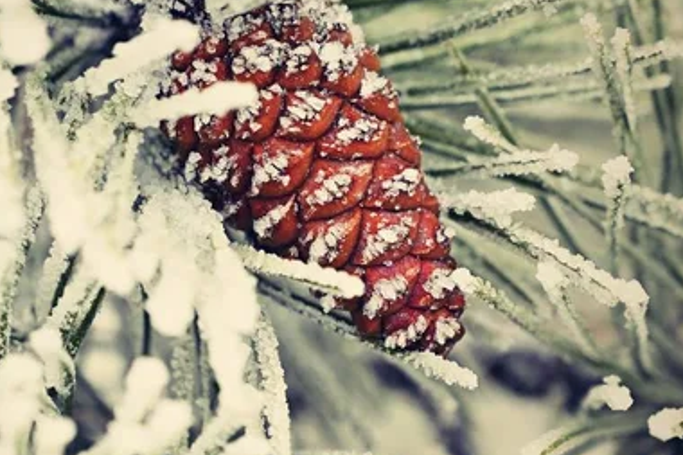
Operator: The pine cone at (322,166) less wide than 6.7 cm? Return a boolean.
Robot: true
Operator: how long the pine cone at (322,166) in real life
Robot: 5.7 cm
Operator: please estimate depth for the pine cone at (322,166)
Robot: 22.4 cm
